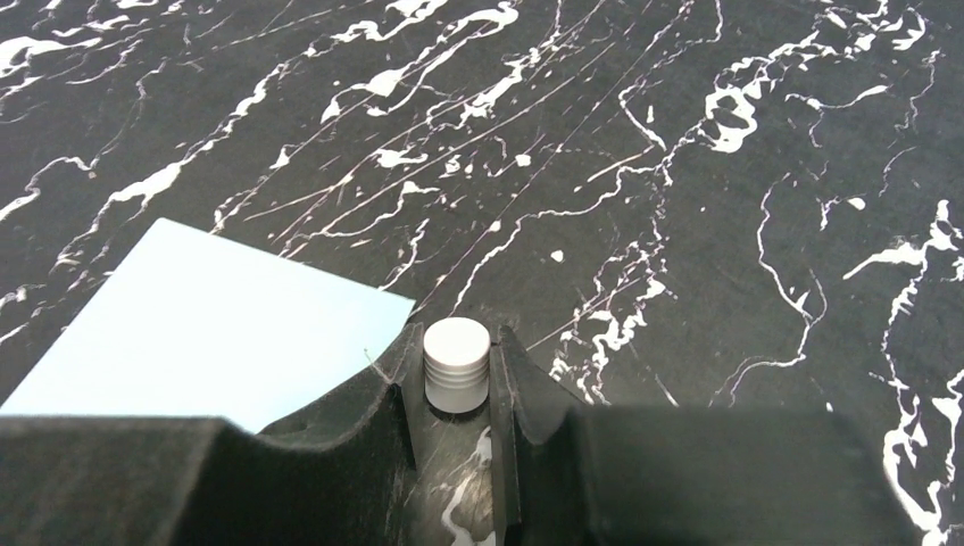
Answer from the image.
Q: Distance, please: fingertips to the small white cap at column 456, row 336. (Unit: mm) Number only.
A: 6
